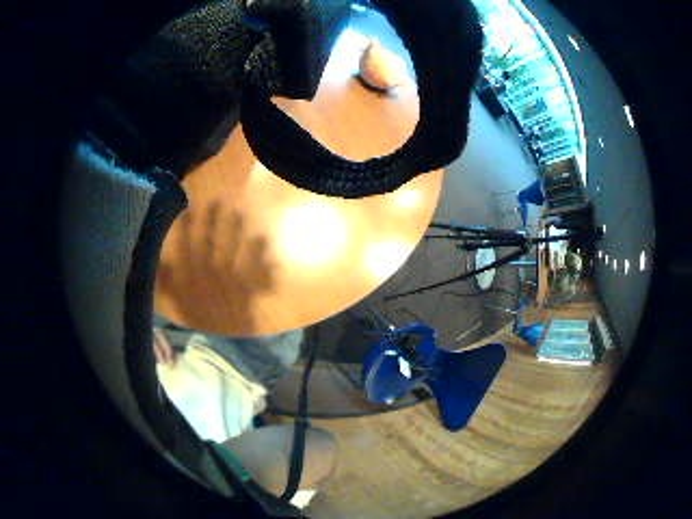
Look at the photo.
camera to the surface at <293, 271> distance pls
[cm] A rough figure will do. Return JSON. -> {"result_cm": 24}
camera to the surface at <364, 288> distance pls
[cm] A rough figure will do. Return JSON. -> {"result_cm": 30}
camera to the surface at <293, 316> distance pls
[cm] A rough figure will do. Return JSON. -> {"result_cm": 24}
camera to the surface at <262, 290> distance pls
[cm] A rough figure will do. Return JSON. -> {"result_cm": 22}
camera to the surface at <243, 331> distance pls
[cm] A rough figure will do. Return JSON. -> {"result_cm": 21}
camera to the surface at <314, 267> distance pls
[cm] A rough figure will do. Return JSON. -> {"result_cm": 26}
